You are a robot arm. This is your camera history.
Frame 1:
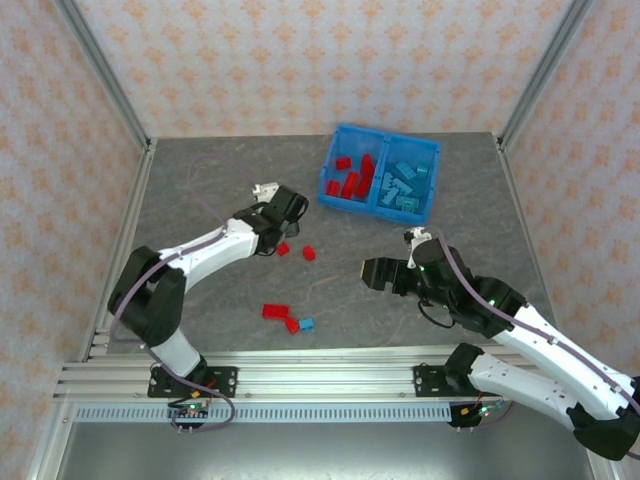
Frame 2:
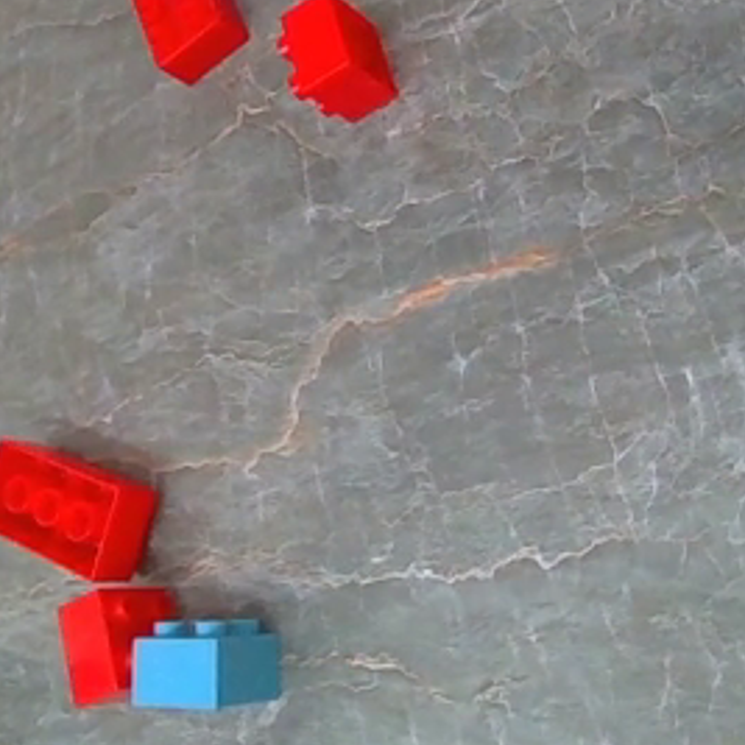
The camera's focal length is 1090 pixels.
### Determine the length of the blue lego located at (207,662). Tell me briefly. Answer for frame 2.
I'd guess 4.3 centimeters.

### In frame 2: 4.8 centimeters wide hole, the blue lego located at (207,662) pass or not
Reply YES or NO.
YES

